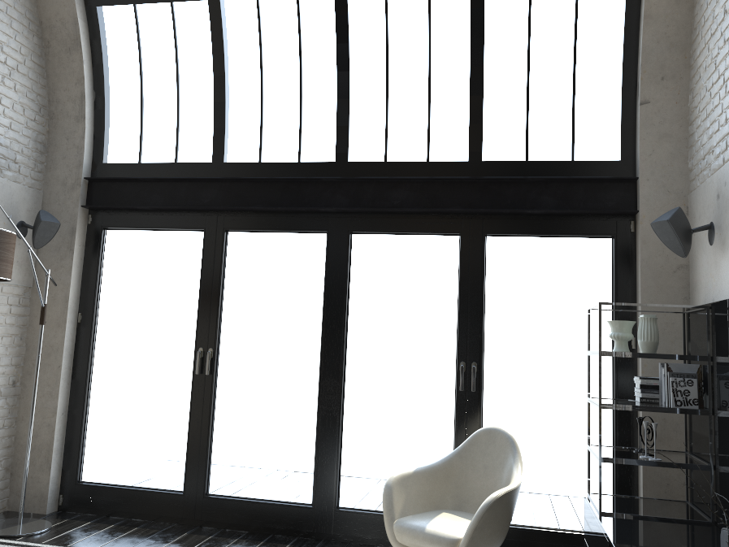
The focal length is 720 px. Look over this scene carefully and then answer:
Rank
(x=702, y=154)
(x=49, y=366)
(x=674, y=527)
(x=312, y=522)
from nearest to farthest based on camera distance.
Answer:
(x=674, y=527) < (x=702, y=154) < (x=312, y=522) < (x=49, y=366)

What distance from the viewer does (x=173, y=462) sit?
8.09m

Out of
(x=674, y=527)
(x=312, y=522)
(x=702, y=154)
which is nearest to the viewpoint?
(x=674, y=527)

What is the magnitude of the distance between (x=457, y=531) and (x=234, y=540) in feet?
6.42

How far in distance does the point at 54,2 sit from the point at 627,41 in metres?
4.41

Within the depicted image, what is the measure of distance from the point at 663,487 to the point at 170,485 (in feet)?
14.2

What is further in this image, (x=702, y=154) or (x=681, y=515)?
(x=702, y=154)

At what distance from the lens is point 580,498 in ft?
23.9

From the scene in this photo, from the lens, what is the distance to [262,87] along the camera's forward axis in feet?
18.5

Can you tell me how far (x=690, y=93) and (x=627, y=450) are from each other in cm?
241

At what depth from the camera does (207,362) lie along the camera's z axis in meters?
5.50

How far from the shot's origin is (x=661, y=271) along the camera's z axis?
488 cm

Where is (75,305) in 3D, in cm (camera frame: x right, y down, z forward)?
(-233, 25, 576)

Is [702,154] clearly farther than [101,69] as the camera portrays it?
No

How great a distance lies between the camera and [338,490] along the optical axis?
5.28 metres

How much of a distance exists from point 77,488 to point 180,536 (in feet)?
3.50

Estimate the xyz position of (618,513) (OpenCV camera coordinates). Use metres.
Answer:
(1.38, 1.30, 4.01)

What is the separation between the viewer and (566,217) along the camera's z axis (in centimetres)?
517

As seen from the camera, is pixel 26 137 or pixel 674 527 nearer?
pixel 674 527

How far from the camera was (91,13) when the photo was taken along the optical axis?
5.70 m

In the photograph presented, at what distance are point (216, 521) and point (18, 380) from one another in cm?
192

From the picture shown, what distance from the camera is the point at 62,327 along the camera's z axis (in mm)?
5660

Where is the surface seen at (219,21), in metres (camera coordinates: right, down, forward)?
(-1.14, -1.98, 5.54)
